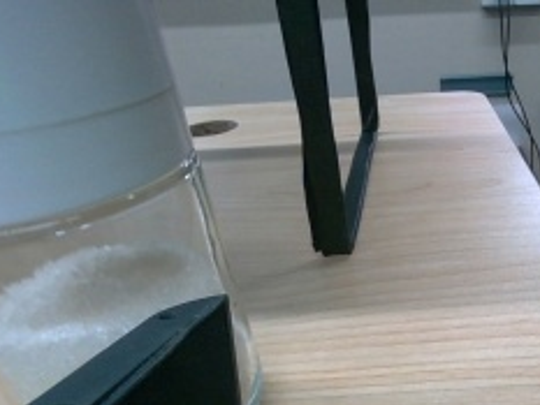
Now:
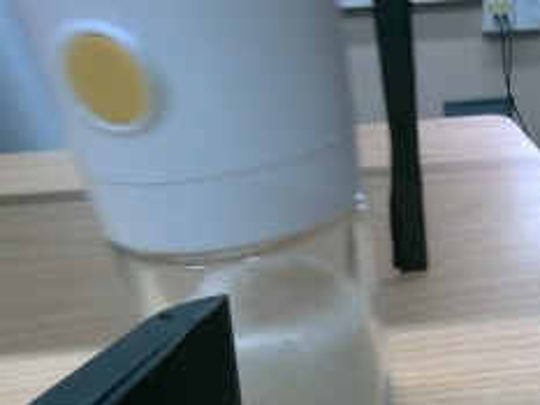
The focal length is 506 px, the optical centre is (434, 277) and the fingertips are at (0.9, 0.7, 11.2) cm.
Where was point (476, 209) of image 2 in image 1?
[420, 190]
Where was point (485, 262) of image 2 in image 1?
[415, 247]
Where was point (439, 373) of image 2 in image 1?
[330, 368]
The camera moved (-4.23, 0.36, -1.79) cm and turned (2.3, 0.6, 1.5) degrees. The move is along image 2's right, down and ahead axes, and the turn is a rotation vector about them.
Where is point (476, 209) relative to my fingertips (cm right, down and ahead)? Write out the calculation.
Same point in image 1: (420, 190)
Lens distortion: small
Corrected for the turn = (420, 190) rotated by (-2.3, -0.6, -1.5) degrees = (413, 211)
Disparity in x = 413 − 476 = -63 px
Pixels from centre = 413 − 434 = -21 px
Depth = (focal length × move right − pixels from centre × move ahead) / disparity = (506 × (-4.23) − (-21) × (-1.79)) / (-63) = (-2140.38 − 37.59) / (-63) = -2177.97 / (-63) = 34.6 cm
Right of the camera = (x − centre x) × depth / focal length = (476 − 434) × 34.6 / 506 = 2.9 cm
Down from the camera = (y − centre y) × depth / focal length = (209 − 277) × 34.6 / 506 = -4.6 cm
Offset = (right, down, depth) − fingertips = (2.9, -4.6, 34.6) − (0.9, 0.7, 11.2) = (2.0, -5.3, 23.4) cm
Between the fingers? no
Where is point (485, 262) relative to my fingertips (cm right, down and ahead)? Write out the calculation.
Same point in image 1: (415, 247)
Lens distortion: small
Corrected for the turn = (415, 247) rotated by (-2.3, -0.6, -1.5) degrees = (409, 268)
Disparity in x = 409 − 485 = -76 px
Pixels from centre = 409 − 434 = -25 px
Depth = (focal length × move right − pixels from centre × move ahead) / disparity = (506 × (-4.23) − (-25) × (-1.79)) / (-76) = (-2140.38 − 44.75) / (-76) = -2185.13 / (-76) = 28.8 cm
Right of the camera = (x − centre x) × depth / focal length = (485 − 434) × 28.8 / 506 = 2.9 cm
Down from the camera = (y − centre y) × depth / focal length = (262 − 277) × 28.8 / 506 = -0.9 cm
Offset = (right, down, depth) − fingertips = (2.9, -0.9, 28.8) − (0.9, 0.7, 11.2) = (2.0, -1.6, 17.6) cm
Between the fingers? no
